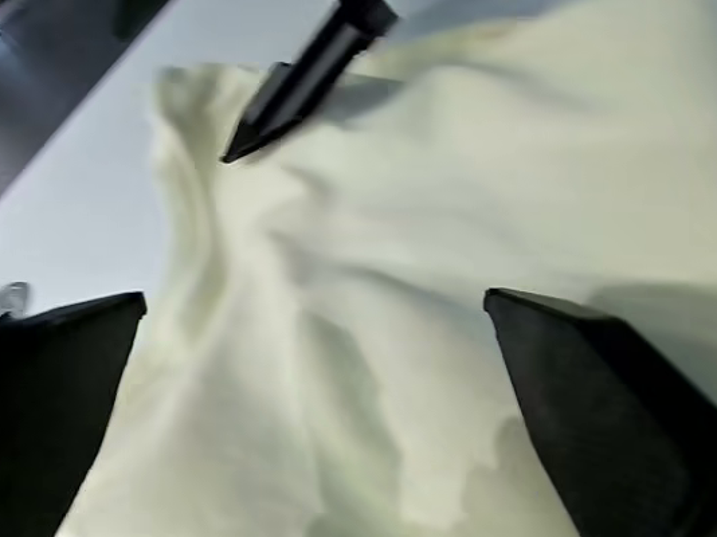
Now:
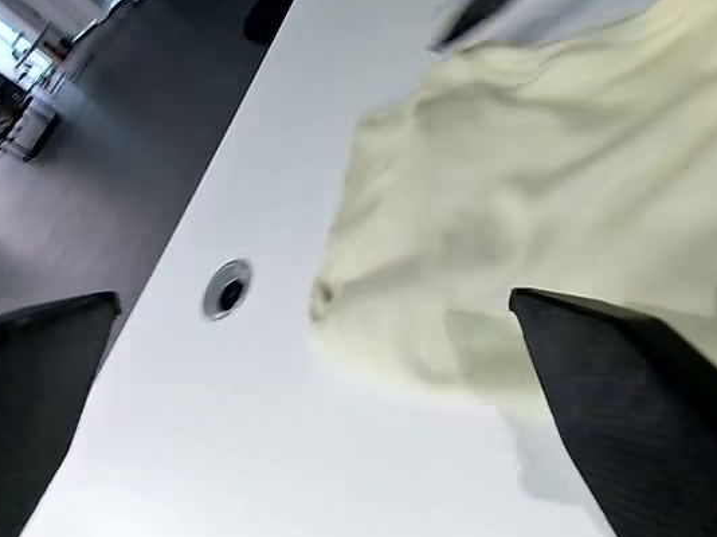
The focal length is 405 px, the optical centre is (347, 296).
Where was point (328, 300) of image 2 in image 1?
hidden
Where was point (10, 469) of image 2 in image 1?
on the gripper
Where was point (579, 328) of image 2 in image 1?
on the gripper
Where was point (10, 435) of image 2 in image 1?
on the gripper
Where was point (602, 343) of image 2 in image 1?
on the gripper
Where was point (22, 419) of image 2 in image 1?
on the gripper
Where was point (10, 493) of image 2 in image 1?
on the gripper
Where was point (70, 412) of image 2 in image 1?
on the gripper
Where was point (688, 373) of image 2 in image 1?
on the gripper
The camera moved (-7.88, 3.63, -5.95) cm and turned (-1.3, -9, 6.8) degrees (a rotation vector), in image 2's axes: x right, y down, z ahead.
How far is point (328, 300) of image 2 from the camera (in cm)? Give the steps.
Same point in image 1: hidden, so can't triangulate
Estimated depth ≈ 28.8 cm
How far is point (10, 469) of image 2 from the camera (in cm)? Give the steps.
Same point in image 1: it moves with the camera, so can't triangulate
Estimated depth ≈ 6.4 cm
